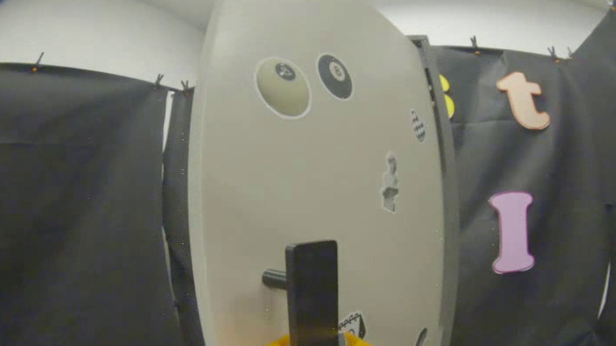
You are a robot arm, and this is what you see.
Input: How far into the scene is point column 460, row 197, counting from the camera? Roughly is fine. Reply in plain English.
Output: Roughly 86 cm.
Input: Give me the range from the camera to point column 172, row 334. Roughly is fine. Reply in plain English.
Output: Point column 172, row 334 sits about 100 cm away.
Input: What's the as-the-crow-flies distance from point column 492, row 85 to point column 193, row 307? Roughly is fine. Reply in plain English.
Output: approx 161 cm
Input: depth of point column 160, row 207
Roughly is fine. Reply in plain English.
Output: About 117 cm from the camera.
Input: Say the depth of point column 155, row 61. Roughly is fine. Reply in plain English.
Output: Somewhere near 168 cm.
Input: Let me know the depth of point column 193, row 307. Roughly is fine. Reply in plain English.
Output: Roughly 106 cm from the viewpoint.
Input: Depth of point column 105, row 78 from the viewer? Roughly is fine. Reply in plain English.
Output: 100 cm from the camera.
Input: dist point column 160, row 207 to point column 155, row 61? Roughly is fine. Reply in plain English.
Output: Somewhere around 127 cm.
